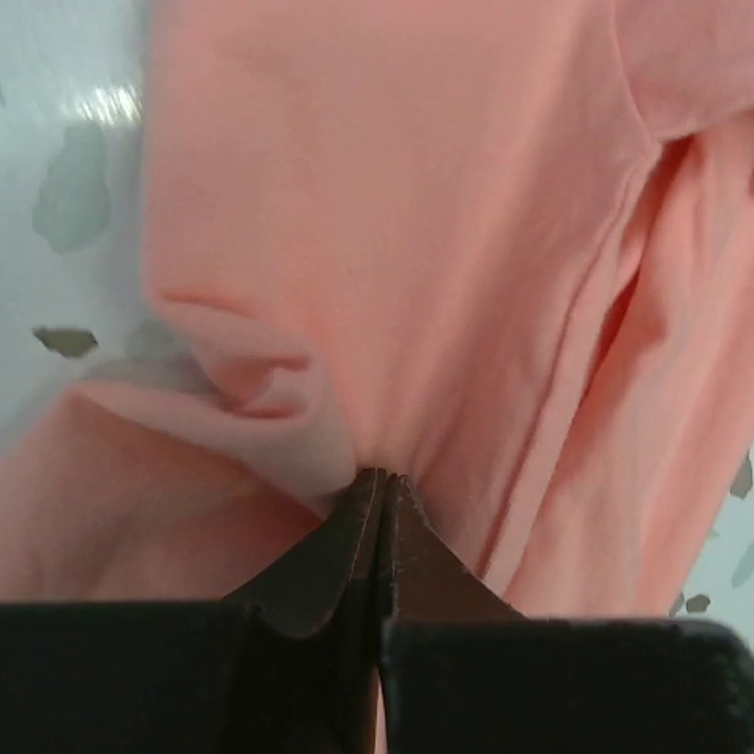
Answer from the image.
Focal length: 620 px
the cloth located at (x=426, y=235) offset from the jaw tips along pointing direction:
38mm
